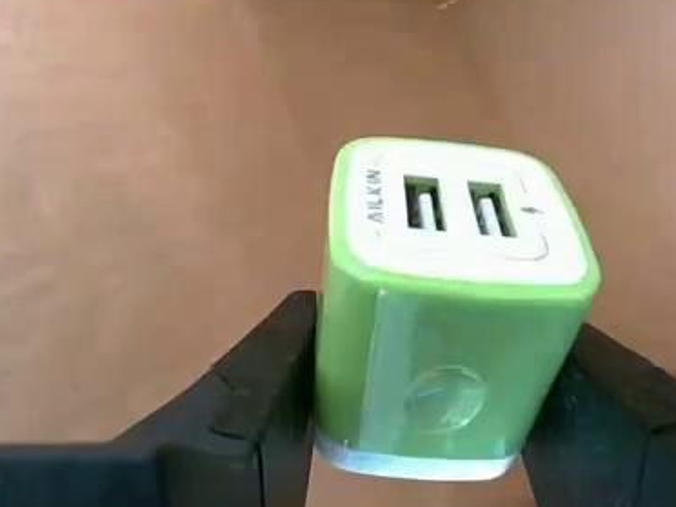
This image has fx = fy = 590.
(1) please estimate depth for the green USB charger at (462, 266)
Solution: Roughly 6.7 centimeters.
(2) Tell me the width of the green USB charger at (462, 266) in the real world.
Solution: Roughly 3.1 centimeters.
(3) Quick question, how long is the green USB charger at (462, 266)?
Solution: Roughly 4.8 centimeters.
